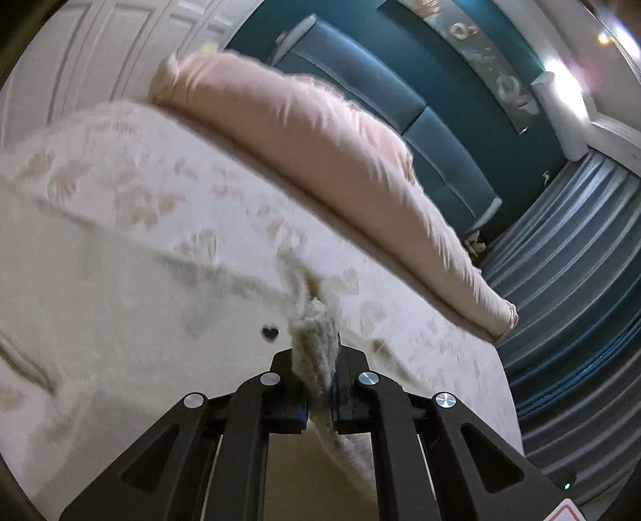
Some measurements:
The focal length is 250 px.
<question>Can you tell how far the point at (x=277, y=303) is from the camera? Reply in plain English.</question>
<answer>From where the picture was taken, the point at (x=277, y=303) is about 31.0 centimetres away.</answer>
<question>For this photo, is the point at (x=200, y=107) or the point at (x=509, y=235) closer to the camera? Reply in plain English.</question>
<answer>The nearer to the camera, of the point at (x=200, y=107) and the point at (x=509, y=235), is the point at (x=200, y=107).</answer>
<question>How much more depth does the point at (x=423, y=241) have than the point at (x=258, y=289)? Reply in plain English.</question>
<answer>The front-to-back separation from the point at (x=258, y=289) back to the point at (x=423, y=241) is 33.0 centimetres.</answer>
